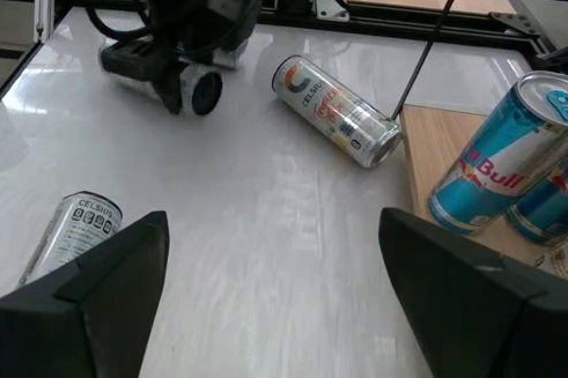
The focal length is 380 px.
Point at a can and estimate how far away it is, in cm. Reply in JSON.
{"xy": [359, 128], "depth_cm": 38.8}
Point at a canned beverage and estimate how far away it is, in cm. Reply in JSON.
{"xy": [86, 220], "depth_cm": 30.0}
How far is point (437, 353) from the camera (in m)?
0.08
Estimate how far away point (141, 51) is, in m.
0.35
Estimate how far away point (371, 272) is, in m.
0.34
